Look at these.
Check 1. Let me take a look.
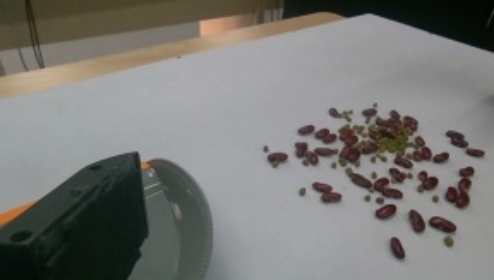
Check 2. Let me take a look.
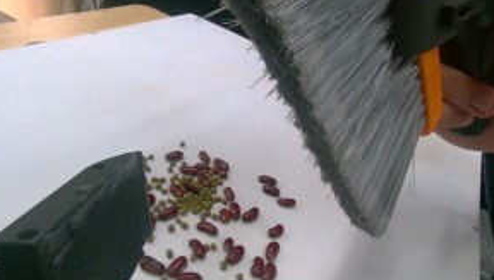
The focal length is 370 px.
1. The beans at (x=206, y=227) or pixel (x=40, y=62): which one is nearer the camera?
the beans at (x=206, y=227)
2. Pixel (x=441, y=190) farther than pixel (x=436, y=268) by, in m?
0.097 metres
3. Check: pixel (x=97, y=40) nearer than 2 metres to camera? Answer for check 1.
yes
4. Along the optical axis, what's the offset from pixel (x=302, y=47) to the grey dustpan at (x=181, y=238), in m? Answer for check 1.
-0.298 metres
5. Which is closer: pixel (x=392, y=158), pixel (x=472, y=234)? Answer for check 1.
pixel (x=472, y=234)
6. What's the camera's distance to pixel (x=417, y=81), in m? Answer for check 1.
0.434 metres
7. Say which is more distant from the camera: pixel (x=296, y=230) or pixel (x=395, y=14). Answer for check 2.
pixel (x=296, y=230)
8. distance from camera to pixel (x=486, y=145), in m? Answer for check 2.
0.233 metres
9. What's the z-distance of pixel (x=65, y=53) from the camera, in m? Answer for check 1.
1.477 metres
